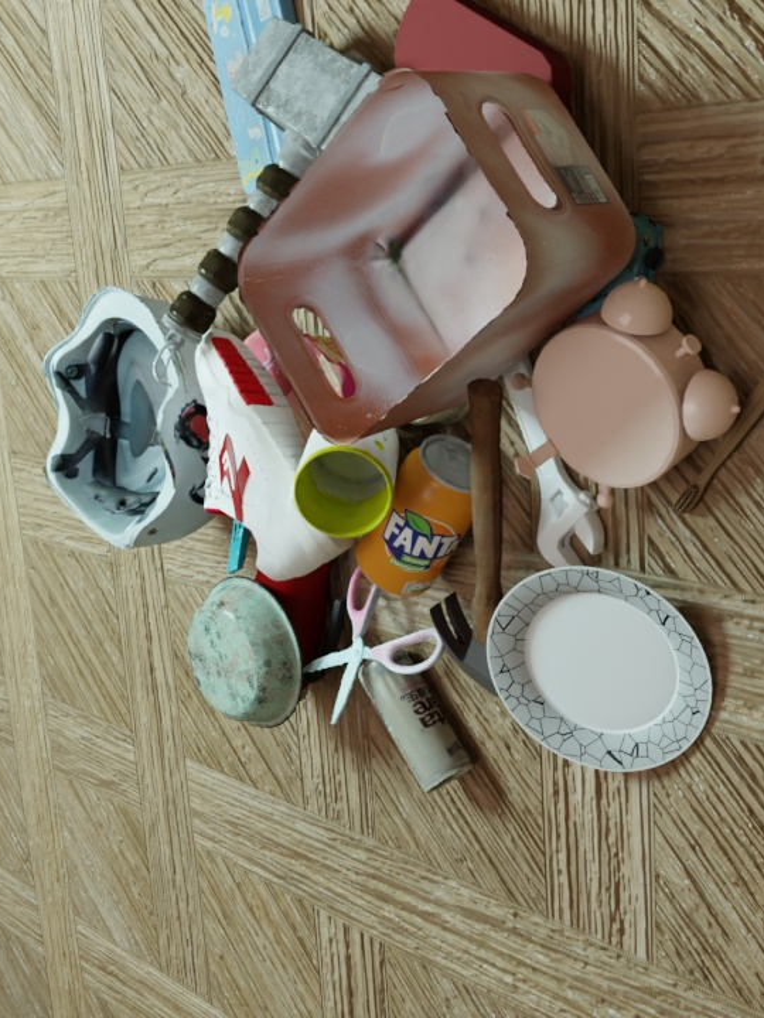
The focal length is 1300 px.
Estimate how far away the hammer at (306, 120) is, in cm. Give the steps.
Opposite edges: (365, 63), (156, 375)
True size across the view ~ 32.5 cm
Apparent size = sqrt((365 - 156)**2 + (375 - 63)**2) = 376 px
Distance from the camera = focal length * true size / apparent size = 1300 * 32.5 / 376 = 112.4 cm
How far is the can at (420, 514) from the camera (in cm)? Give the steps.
Opposite edges: (465, 440), (383, 591)
True size across the view ~ 15.2 cm
Apparent size = sqrt((465 - 383)**2 + (591 - 440)**2) = 172 px
Distance from the camera = focal length * true size / apparent size = 1300 * 15.2 / 172 = 114.9 cm
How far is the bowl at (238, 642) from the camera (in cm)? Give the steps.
Opposite edges: (244, 578), (245, 723)
True size across the view ~ 14.5 cm
Apparent size = sqrt((245 - 244)**2 + (723 - 578)**2) = 145 px
Distance from the camera = focal length * true size / apparent size = 1300 * 14.5 / 145 = 130.0 cm
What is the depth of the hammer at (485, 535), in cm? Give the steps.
Opposite edges: (483, 379), (463, 670)
True size across the view ~ 24.2 cm
Apparent size = sqrt((483 - 463)**2 + (670 - 379)**2) = 292 px
Distance from the camera = focal length * true size / apparent size = 1300 * 24.2 / 292 = 107.7 cm
